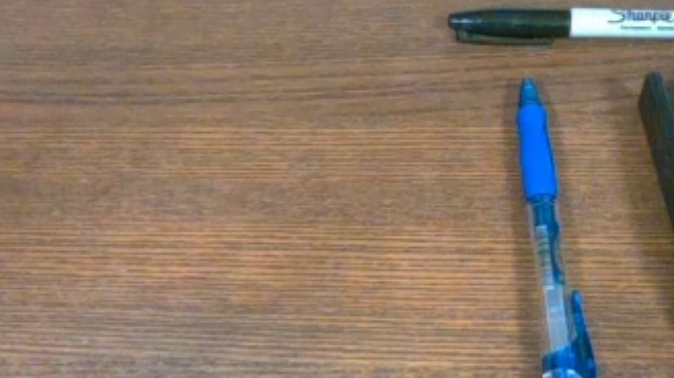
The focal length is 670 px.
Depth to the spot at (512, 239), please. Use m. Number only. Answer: 0.228
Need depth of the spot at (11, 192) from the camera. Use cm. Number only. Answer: 26.9
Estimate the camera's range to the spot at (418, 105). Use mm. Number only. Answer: 266
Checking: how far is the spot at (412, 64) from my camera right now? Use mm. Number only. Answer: 279
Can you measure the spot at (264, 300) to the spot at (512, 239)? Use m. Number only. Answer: 0.088
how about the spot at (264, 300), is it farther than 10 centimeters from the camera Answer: yep
